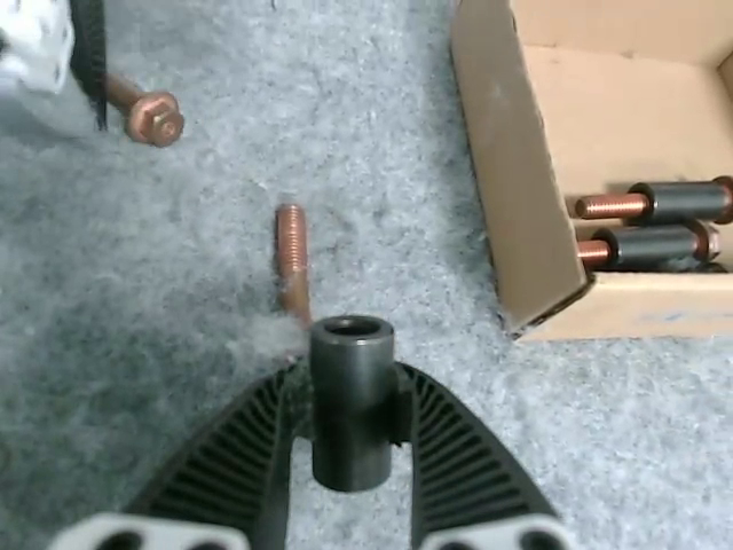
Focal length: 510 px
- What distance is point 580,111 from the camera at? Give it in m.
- Approximately 0.231 m
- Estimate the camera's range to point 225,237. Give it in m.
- Approximately 0.173 m
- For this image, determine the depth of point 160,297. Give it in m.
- Approximately 0.160 m
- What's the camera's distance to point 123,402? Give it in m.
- Approximately 0.146 m
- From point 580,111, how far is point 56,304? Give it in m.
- Approximately 0.217 m
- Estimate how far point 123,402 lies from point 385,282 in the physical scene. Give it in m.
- Approximately 0.088 m
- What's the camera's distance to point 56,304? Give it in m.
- Approximately 0.153 m
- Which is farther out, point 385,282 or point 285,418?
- Point 385,282
